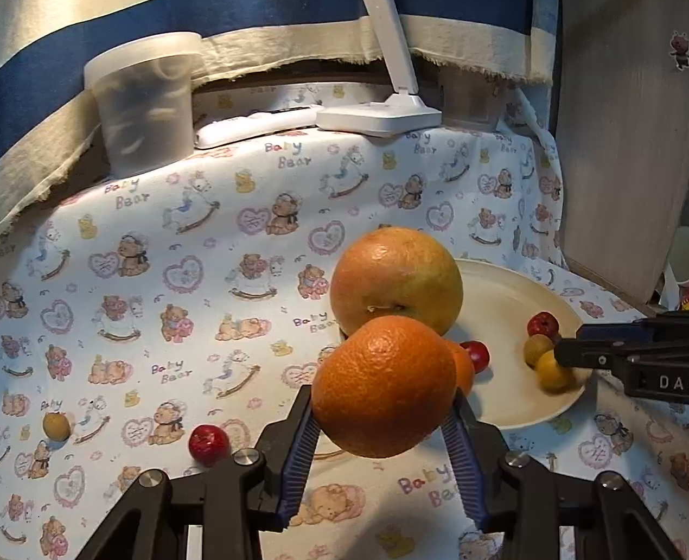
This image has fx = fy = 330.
Q: Is the spot at pixel (353, 463) or the spot at pixel (273, 210) the nearer one?
A: the spot at pixel (353, 463)
Q: What's the distance from my viewpoint to the spot at pixel (663, 320)?
A: 14.0 cm
Q: How far is it from the spot at pixel (273, 210) over to the spot at pixel (353, 463)?
A: 20.0 cm
Q: For this photo, is the spot at pixel (295, 69) or the spot at pixel (102, 198) closer to the camera?
A: the spot at pixel (102, 198)
Q: Could you check which is nearer to the camera, the spot at pixel (123, 458) or the spot at pixel (356, 343)?
A: the spot at pixel (356, 343)
Q: How long would a straight line from the spot at pixel (295, 69) to the spot at pixel (123, 458) be?
A: 40.3 cm
Q: Could you tell me how far apart the spot at pixel (356, 343) and the spot at pixel (102, 198) really are?
A: 22.8 cm
